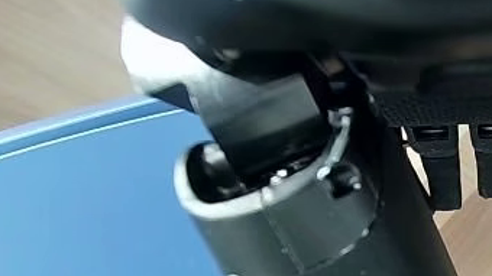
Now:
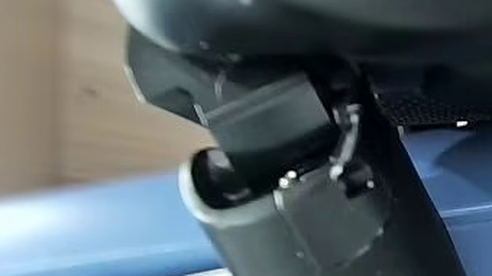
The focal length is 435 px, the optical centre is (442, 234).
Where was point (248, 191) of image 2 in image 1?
on the gripper
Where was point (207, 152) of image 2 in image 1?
on the gripper
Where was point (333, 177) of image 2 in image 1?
moved
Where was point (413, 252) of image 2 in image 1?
on the gripper
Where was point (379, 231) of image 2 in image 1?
moved
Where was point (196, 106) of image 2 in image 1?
on the gripper
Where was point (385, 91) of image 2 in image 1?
on the gripper
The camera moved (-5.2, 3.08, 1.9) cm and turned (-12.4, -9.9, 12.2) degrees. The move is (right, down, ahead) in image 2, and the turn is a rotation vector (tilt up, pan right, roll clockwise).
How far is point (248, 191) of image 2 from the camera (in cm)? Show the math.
In image 1: it moves with the camera, so can't triangulate
Estimated depth: about 5.7 cm
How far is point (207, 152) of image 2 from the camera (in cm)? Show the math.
In image 1: it moves with the camera, so can't triangulate
Estimated depth: about 6.0 cm
